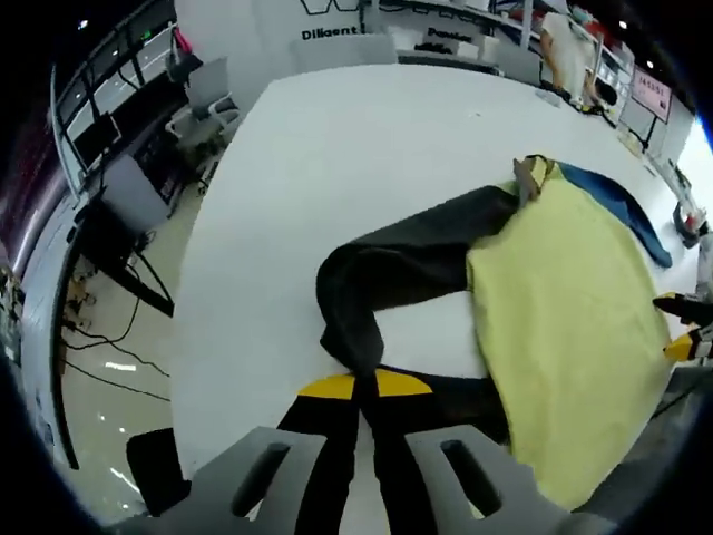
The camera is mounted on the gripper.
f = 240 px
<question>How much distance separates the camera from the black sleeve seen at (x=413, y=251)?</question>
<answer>0.163 m</answer>
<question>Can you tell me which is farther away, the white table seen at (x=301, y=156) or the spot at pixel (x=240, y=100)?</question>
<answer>the spot at pixel (x=240, y=100)</answer>
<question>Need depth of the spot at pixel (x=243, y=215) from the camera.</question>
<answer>0.238 m</answer>
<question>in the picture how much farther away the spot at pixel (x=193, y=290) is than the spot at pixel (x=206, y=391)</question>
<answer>0.050 m</answer>
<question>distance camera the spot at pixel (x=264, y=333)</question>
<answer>0.168 m</answer>
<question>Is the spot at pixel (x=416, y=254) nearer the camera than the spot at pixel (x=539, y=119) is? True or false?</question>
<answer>true</answer>
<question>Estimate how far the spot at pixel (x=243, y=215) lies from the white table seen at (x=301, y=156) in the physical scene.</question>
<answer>0.118 m</answer>
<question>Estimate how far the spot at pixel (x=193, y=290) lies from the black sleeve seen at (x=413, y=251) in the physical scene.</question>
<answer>0.211 m</answer>
